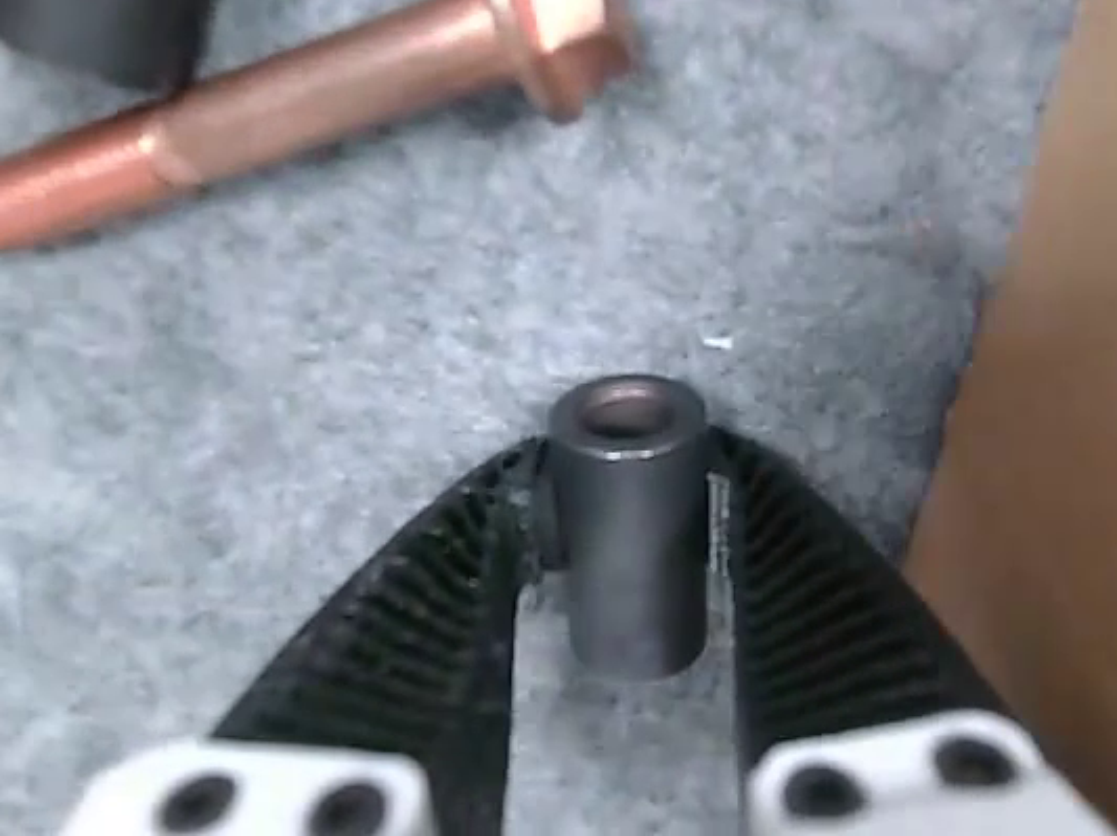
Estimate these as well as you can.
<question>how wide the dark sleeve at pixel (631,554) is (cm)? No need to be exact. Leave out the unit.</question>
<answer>2</answer>
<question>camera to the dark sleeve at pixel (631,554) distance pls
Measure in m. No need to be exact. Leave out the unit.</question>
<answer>0.11</answer>
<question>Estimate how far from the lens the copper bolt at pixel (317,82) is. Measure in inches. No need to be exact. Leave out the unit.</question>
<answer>4</answer>
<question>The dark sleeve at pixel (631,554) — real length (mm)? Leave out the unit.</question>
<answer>37</answer>
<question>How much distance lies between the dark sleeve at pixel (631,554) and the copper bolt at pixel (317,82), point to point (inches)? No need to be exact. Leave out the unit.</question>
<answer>2</answer>
